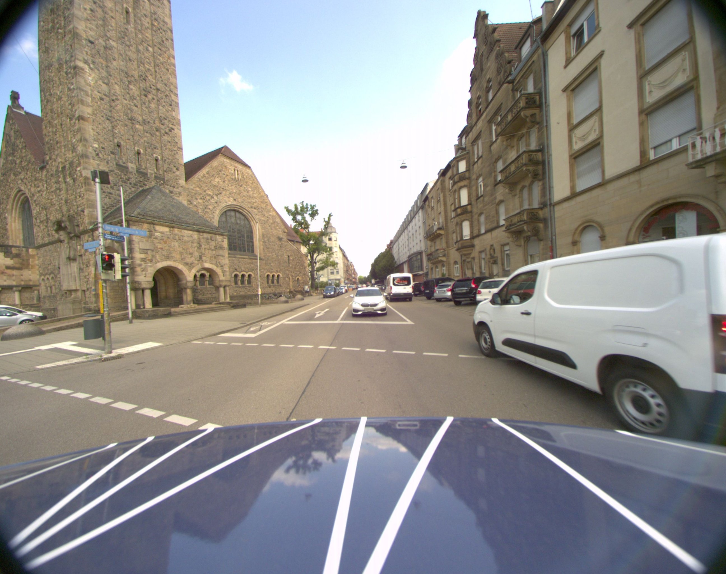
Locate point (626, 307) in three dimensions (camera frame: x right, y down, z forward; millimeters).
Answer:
(2417, 163, 2354)

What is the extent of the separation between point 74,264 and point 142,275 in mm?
8256

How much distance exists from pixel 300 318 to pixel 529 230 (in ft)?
50.5

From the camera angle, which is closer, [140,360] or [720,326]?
[720,326]

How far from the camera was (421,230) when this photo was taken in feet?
169

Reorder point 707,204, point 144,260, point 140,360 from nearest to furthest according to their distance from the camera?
point 140,360 → point 707,204 → point 144,260

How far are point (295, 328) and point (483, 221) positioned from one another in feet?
70.6

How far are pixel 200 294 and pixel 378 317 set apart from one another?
23.5 meters

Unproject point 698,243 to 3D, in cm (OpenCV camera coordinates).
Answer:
(1428, -195, 1088)

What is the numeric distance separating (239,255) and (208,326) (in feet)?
72.2

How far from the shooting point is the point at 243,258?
1290 inches

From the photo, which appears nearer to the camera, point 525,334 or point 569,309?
point 569,309

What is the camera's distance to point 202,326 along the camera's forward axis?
514 inches

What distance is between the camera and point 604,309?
255 cm

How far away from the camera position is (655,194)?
10054 mm

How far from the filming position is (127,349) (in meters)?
9.16

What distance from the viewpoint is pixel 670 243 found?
1112 cm

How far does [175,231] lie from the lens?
1899 cm

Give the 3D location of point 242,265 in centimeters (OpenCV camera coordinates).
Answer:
(-1561, -307, 3252)

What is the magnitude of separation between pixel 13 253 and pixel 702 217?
144ft

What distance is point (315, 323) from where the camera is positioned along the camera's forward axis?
12596 mm

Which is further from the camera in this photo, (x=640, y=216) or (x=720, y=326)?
(x=640, y=216)

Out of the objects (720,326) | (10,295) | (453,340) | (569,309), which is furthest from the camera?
(10,295)
